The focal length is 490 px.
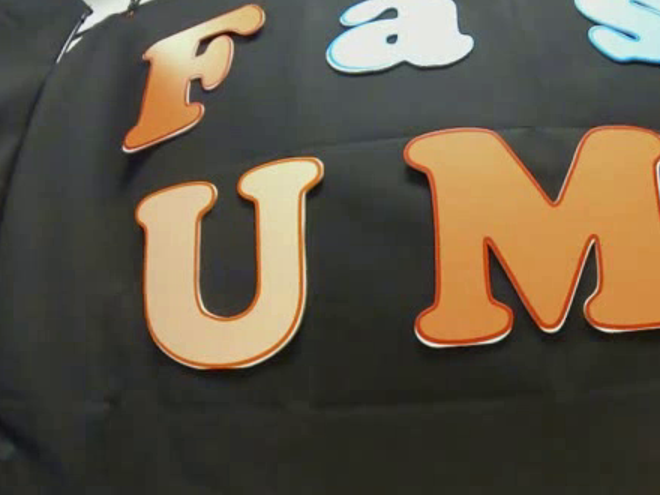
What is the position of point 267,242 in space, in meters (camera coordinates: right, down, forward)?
(-0.067, -0.007, 0.508)

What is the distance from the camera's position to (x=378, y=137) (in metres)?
0.510

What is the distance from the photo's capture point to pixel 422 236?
0.466 meters

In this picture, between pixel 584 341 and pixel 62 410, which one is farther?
pixel 62 410

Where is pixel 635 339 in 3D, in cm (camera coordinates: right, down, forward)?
(28.8, 9.4, 38.1)

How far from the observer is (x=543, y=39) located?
0.500 meters

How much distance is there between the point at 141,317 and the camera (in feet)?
1.744

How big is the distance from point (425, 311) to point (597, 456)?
0.236 metres

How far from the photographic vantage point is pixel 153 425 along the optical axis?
49.1 centimetres

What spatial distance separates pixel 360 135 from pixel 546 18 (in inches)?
11.97

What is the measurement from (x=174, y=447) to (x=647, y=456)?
50.4 centimetres

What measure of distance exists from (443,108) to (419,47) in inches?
4.42

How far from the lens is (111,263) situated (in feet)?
1.859

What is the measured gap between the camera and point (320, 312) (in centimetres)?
47.1

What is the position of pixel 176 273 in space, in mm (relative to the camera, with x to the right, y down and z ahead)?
(-177, 28, 529)

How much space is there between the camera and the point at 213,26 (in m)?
0.647

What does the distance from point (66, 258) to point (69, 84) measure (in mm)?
376

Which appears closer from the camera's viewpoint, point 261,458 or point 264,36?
point 261,458

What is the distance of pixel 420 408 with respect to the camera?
0.420 m

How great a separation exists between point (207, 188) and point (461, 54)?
0.342 meters
